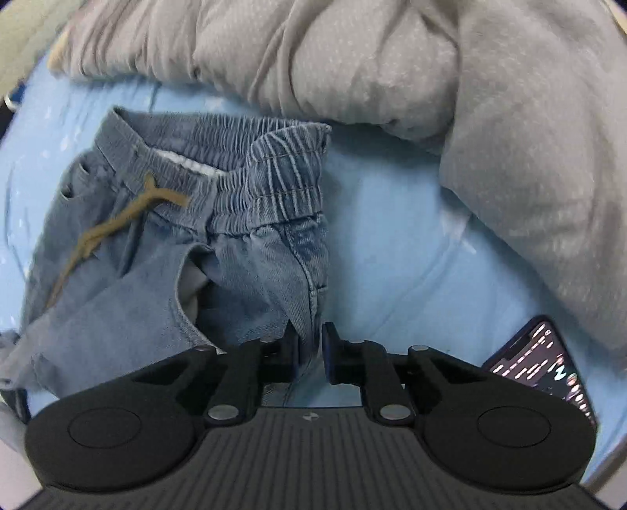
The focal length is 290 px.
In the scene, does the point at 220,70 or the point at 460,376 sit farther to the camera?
the point at 220,70

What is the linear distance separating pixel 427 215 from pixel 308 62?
144 millimetres

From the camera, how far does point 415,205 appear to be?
0.221 metres

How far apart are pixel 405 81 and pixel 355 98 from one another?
1.31 inches

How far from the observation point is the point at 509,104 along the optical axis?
0.113 meters

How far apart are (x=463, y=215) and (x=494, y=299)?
0.235ft

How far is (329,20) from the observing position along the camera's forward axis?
0.466 feet

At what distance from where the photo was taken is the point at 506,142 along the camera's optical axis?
4.88 inches

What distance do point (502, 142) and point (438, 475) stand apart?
0.517ft

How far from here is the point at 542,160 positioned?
11.0cm

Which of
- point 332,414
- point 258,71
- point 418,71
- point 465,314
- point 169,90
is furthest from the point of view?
point 169,90

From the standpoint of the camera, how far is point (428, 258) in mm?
216

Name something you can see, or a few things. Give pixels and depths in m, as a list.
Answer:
- rumpled grey quilt (431, 70): 0.137 m
- lit phone (544, 365): 0.166 m

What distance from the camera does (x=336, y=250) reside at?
235 millimetres

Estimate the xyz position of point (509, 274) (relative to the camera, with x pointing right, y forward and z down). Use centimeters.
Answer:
(16.0, 19.7, 1.5)

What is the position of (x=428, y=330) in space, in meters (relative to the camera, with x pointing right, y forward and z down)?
(0.091, 0.209, 0.058)

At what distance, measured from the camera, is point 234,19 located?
166 mm

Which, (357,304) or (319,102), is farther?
(357,304)
